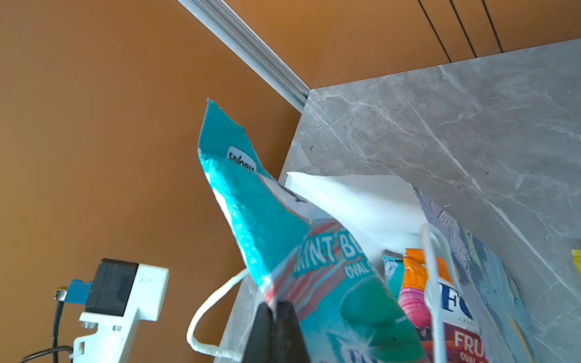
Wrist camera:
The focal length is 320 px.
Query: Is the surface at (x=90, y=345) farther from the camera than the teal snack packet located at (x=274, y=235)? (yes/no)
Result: Yes
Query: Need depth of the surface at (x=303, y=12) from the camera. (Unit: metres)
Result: 0.540
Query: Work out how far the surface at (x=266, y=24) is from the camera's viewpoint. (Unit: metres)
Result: 0.599
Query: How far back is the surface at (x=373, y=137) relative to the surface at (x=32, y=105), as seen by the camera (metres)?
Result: 0.159
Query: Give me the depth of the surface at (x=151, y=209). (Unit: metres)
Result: 0.556
